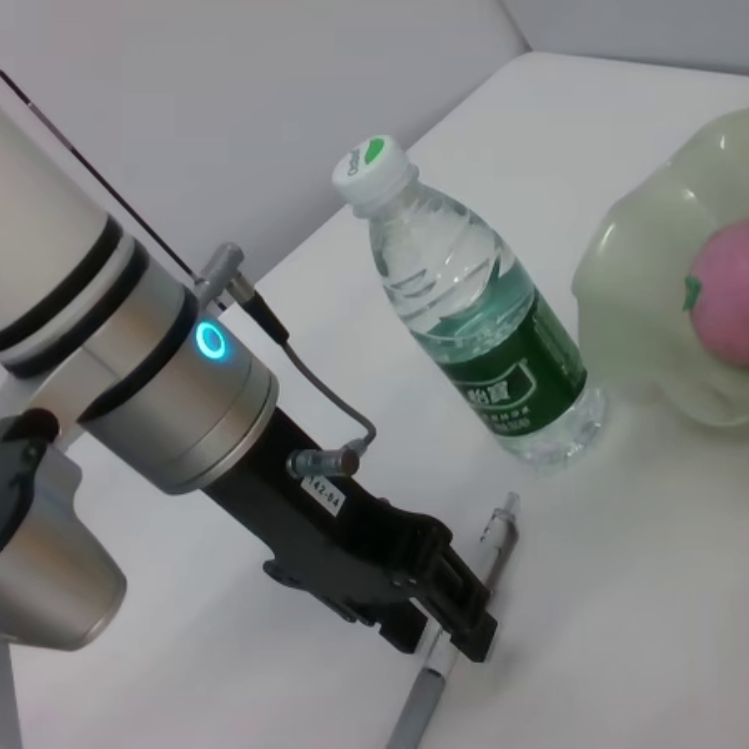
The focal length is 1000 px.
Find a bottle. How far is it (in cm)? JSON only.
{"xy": [458, 283], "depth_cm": 43.3}
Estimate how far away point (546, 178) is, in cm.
70.0
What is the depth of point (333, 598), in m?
0.396
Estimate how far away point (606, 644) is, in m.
0.405
